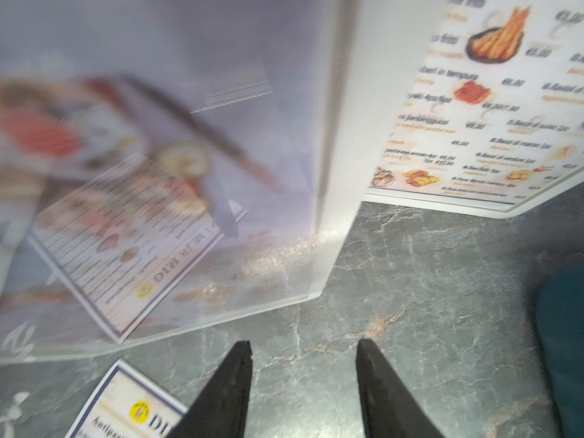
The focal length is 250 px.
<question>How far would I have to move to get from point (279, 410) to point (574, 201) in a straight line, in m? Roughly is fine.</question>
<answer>~0.31 m</answer>
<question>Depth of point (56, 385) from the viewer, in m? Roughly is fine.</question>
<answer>~0.18 m</answer>
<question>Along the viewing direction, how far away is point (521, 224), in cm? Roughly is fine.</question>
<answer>~21 cm</answer>
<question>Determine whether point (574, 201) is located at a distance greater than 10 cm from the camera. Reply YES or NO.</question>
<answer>YES</answer>
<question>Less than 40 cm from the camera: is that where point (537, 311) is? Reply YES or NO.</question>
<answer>YES</answer>
